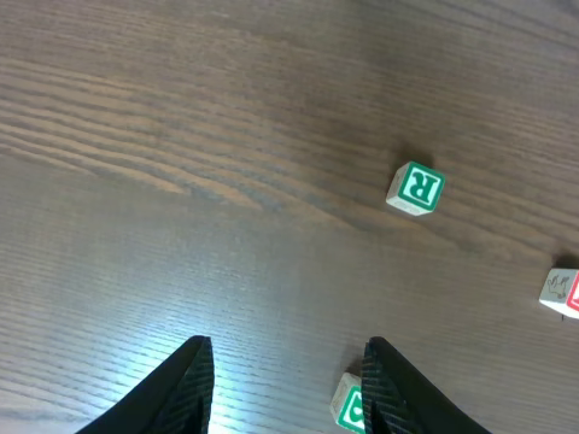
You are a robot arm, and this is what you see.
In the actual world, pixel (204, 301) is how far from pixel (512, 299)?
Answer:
Roughly 9.7 inches.
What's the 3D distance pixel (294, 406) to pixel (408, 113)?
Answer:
Estimated: 9.9 inches.
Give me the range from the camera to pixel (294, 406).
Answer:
Somewhere near 11.8 inches.
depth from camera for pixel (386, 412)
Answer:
Close to 2.9 inches.
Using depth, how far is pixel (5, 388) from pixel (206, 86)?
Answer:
The distance is about 11.0 inches.
